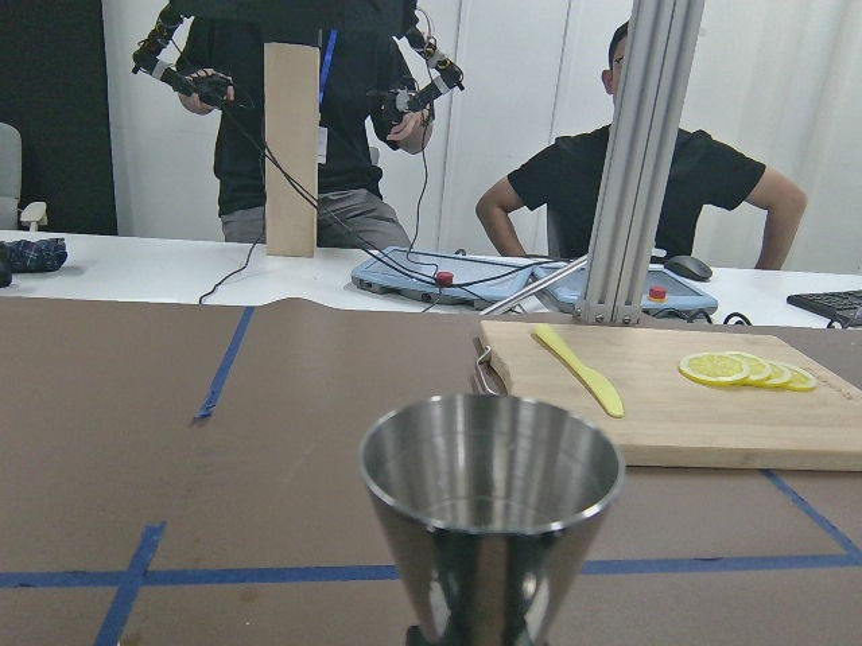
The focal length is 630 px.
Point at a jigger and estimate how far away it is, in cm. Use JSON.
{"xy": [492, 490], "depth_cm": 21.1}
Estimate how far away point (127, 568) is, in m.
0.311
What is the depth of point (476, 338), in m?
0.644
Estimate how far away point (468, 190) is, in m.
2.573
